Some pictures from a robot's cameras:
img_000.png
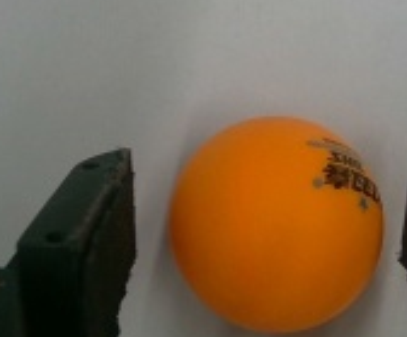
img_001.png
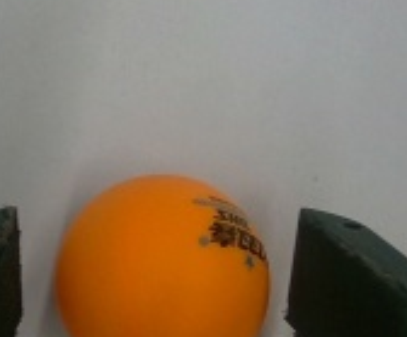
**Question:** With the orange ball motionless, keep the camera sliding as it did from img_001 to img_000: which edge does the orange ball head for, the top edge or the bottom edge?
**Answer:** The top edge

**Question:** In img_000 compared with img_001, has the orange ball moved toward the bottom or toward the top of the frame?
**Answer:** Toward the top

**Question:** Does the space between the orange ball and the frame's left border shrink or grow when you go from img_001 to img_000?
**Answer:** Grow

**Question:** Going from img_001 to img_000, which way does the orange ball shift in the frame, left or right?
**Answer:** Right

